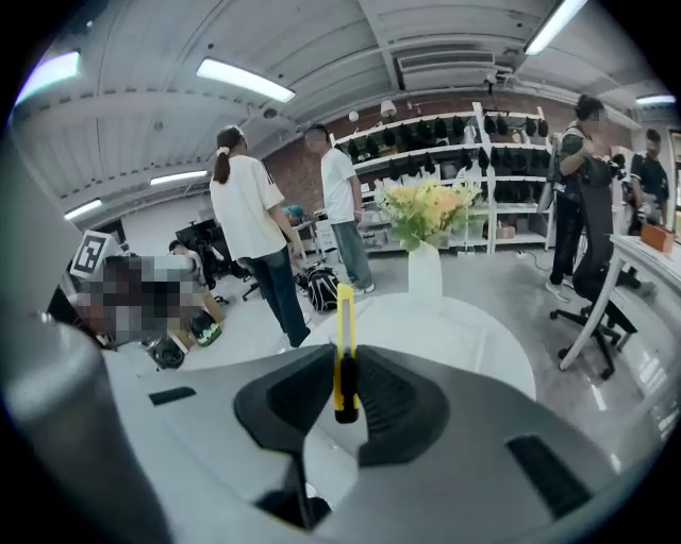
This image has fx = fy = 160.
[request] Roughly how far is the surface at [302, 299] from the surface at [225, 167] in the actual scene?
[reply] Estimated: 1.53 m.
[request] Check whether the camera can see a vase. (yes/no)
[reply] yes
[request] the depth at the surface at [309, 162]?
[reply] Close to 2.82 m.
